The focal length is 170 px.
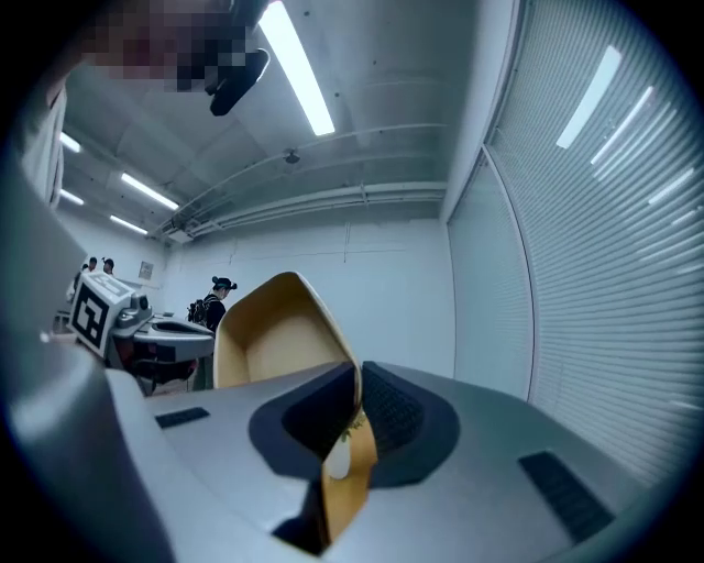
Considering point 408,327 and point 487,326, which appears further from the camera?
point 408,327

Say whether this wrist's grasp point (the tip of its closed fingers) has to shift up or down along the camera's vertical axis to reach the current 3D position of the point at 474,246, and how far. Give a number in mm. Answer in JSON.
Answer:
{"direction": "up", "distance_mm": 315}

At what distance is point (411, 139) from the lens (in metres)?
1.895

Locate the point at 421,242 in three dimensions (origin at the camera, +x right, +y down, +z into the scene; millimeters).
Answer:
(890, -491, 2155)

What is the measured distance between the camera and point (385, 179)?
7.698 ft

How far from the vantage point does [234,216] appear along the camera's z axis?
2.364 meters

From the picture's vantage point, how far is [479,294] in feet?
3.720

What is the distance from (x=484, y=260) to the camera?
1.044 meters

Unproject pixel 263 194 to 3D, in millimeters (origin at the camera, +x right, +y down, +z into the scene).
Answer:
(-1802, -1630, 2755)

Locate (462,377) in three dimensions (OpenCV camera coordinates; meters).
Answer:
(0.986, 0.929, 1.256)

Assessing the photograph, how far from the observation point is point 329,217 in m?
2.616

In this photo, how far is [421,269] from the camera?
204.4 centimetres

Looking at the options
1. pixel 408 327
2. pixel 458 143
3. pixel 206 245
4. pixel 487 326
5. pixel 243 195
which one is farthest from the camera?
pixel 206 245

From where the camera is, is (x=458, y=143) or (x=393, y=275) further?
(x=393, y=275)

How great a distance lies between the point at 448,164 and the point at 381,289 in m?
1.741

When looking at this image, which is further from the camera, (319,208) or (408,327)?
(319,208)

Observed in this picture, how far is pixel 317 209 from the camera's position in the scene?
2.259 metres

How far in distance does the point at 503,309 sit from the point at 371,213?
2.162 m

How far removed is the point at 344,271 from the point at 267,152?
232.4 centimetres

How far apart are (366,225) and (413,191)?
2.724ft

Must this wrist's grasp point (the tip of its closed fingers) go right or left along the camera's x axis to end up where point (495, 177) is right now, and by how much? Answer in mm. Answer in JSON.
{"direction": "right", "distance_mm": 897}

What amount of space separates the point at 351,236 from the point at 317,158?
4.318 feet

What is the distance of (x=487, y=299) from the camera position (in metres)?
0.996

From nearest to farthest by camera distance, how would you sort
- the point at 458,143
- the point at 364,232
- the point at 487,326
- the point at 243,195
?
1. the point at 487,326
2. the point at 458,143
3. the point at 364,232
4. the point at 243,195

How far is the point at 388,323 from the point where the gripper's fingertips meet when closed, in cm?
198.1

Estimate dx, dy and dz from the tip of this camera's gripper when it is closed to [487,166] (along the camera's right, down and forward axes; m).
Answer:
(0.913, -0.827, 0.729)

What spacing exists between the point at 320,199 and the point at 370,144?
3.588 ft
